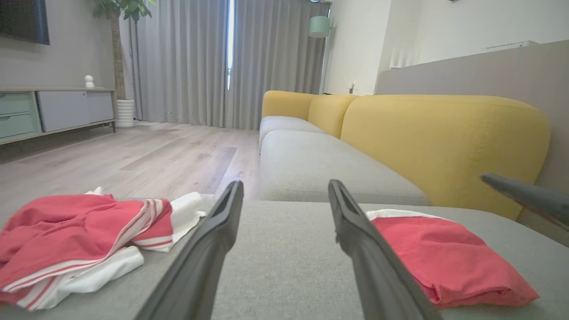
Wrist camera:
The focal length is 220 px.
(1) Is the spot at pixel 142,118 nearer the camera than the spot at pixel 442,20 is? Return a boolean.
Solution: false
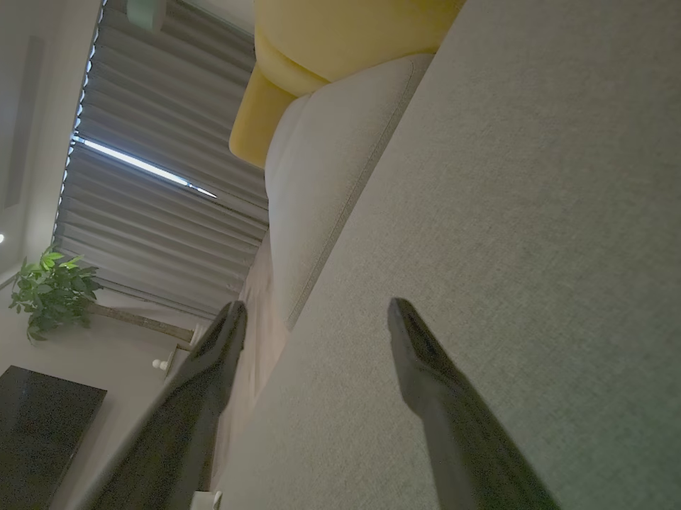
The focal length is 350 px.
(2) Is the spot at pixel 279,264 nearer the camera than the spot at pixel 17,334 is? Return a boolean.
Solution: true
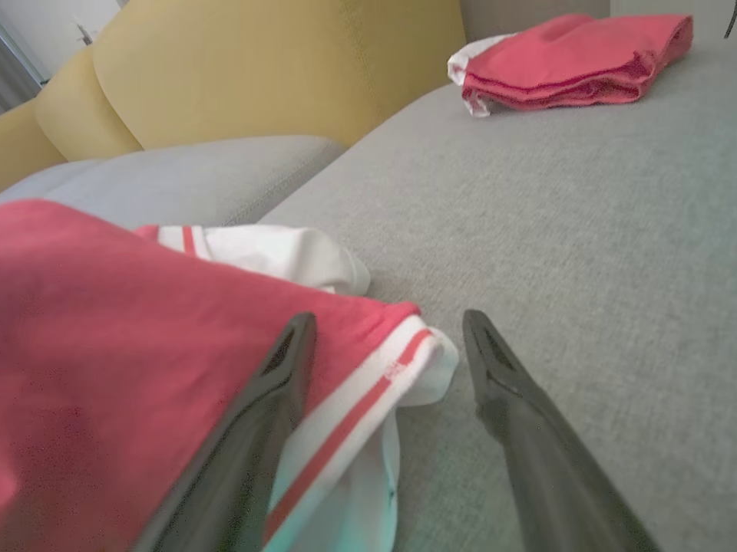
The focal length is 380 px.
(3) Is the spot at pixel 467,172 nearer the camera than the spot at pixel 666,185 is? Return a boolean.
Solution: false
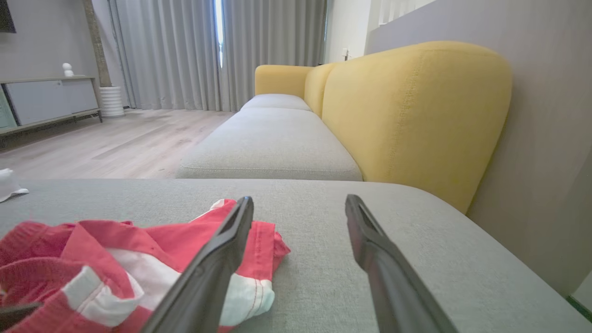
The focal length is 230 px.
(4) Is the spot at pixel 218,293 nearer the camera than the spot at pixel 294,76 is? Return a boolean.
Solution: true
